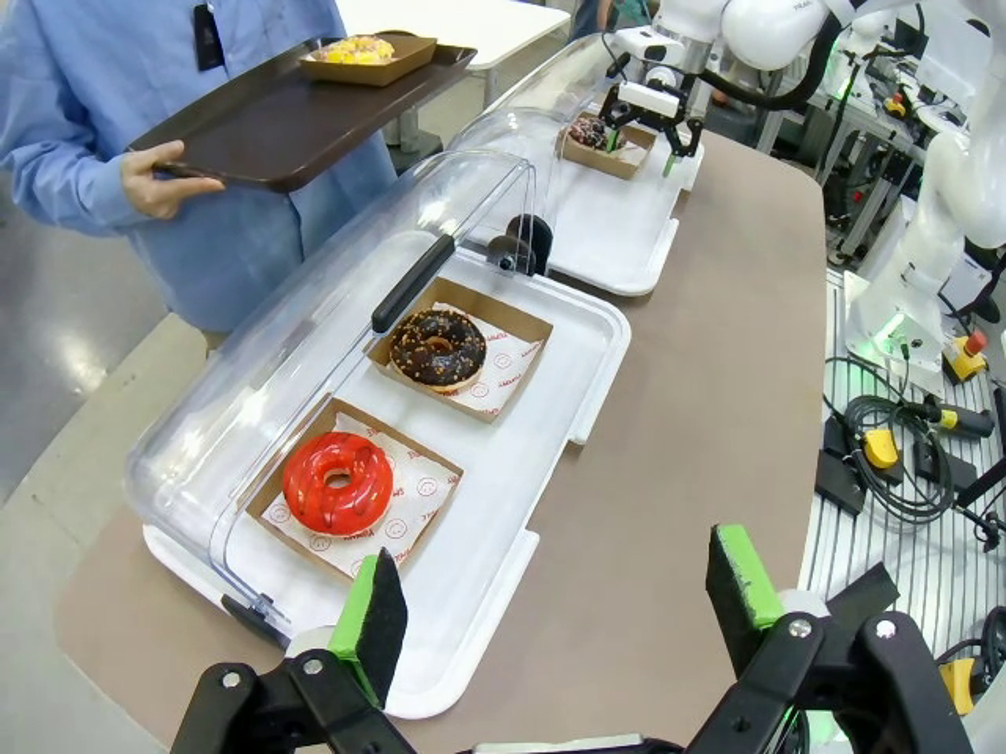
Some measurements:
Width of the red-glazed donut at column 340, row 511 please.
approximately 0.089 metres
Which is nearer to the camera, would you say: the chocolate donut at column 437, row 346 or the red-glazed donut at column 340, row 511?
the red-glazed donut
